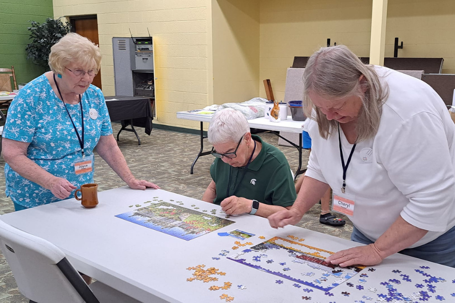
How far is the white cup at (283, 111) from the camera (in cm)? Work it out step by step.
Endpoints: (282, 102), (284, 120)
True size: about 19.2 cm
Apparent size = sqrt((284 - 282)^2 + (120 - 102)^2) = 18 px
Focal length: about 440 px
Depth = focal length * true size / apparent size = 440 * 19.2 / 18 = 469.3 cm
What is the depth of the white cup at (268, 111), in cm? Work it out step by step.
Endpoints: (270, 101), (265, 118)
True size: about 18.5 cm
Apparent size = sqrt((270 - 265)^2 + (118 - 101)^2) = 18 px
Depth = focal length * true size / apparent size = 440 * 18.5 / 18 = 452.2 cm
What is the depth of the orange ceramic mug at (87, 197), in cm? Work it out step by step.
Endpoints: (86, 183), (86, 208)
True size: about 11.3 cm
Apparent size = 208 - 183 = 25 px
Depth = focal length * true size / apparent size = 440 * 11.3 / 25 = 198.9 cm
